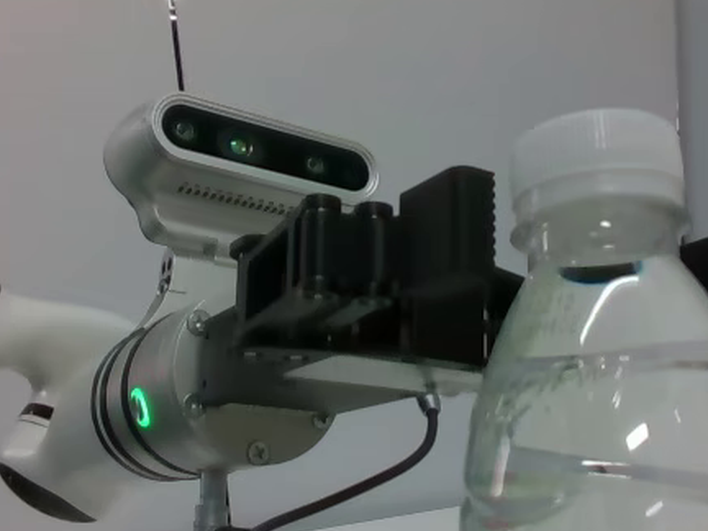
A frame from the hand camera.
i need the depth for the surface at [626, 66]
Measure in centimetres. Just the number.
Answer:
78.7
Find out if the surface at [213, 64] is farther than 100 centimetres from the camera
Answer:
nope
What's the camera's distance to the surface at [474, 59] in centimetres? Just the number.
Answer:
76.7
